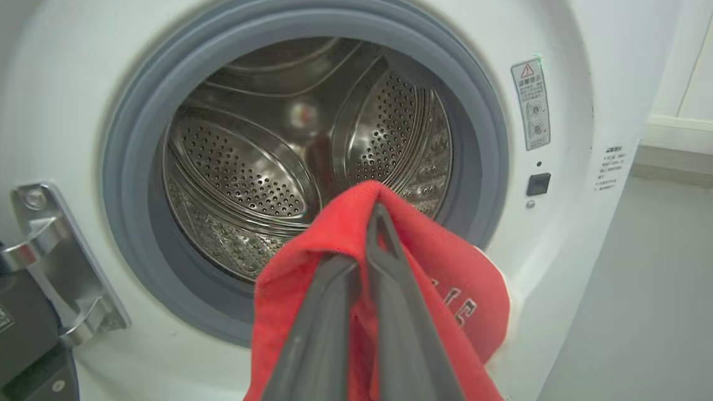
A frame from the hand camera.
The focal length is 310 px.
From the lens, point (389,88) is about 61.9 cm away.
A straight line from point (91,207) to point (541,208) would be 40.0 cm long.
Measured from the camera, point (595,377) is 57.6 cm away.
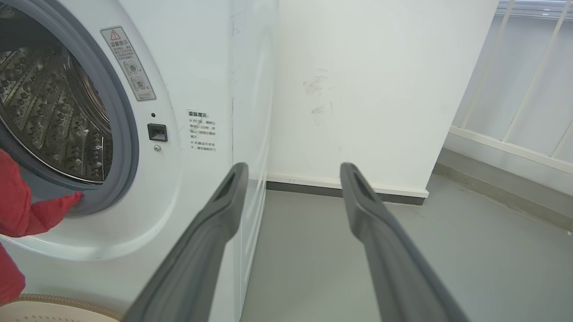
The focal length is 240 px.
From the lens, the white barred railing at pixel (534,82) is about 107.4 cm away.
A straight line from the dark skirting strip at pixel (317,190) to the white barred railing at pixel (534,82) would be 120.8 cm long.
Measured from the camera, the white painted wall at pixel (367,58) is 77.5 cm away.
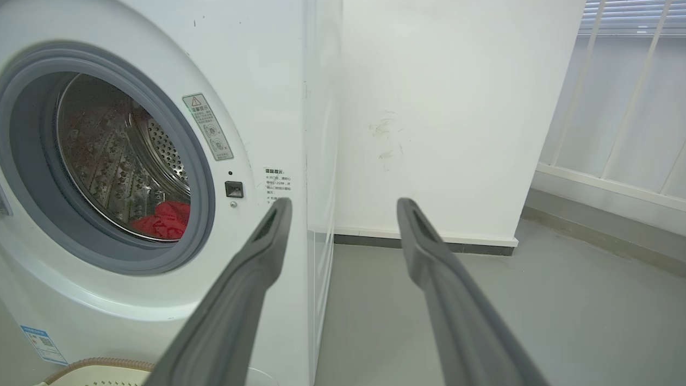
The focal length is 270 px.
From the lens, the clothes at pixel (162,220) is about 61.3 cm away.
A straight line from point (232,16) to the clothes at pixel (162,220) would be 53.3 cm long.
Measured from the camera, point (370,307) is 77.5 cm away.
